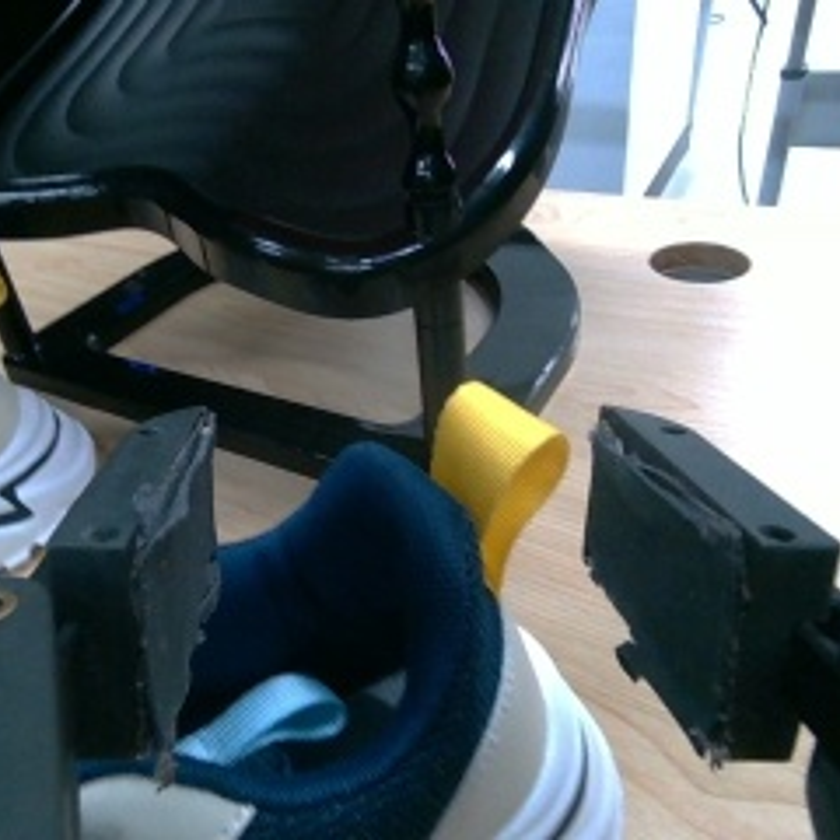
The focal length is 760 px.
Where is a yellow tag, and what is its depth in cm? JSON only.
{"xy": [502, 449], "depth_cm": 13.1}
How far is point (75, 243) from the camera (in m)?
0.550
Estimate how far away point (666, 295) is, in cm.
38.0
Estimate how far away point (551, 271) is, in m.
0.388
